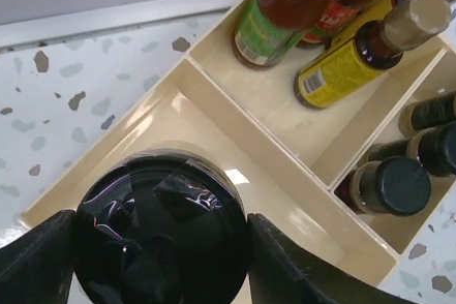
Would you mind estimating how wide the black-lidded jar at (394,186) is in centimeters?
Probably around 3.6 cm.
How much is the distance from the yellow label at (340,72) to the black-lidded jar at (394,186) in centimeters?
Around 9.5 cm, point to point.
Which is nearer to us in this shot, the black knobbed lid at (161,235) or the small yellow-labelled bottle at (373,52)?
The black knobbed lid sits closer.
